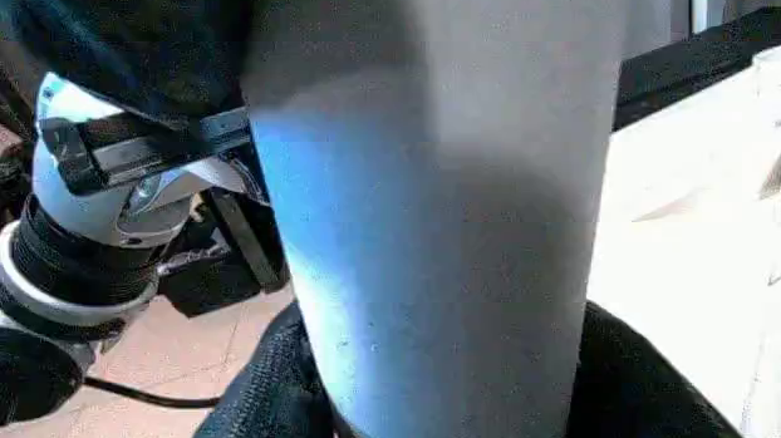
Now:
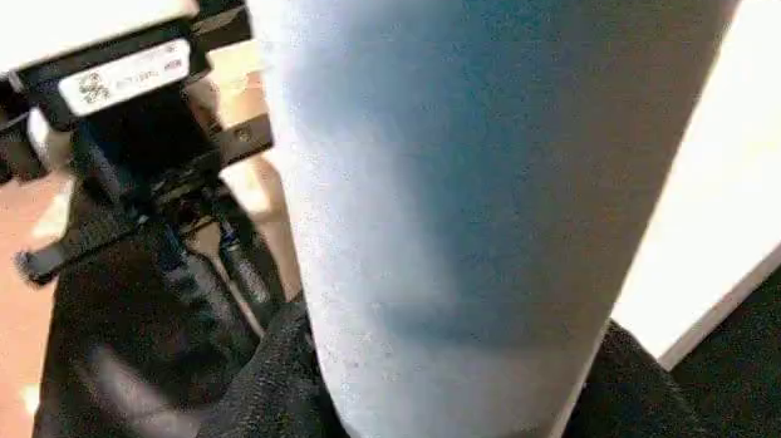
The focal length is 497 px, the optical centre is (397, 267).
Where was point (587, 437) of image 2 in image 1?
on the gripper
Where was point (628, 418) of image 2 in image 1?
on the gripper
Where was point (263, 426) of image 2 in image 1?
on the gripper
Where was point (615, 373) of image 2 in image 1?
on the gripper
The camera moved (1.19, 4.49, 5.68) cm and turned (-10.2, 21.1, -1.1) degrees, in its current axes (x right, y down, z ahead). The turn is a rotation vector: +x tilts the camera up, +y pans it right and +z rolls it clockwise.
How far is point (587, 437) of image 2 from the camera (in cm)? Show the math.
Same point in image 1: it moves with the camera, so can't triangulate
Estimated depth ≈ 7.7 cm
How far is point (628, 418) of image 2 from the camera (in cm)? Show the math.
Same point in image 1: it moves with the camera, so can't triangulate
Estimated depth ≈ 7.0 cm
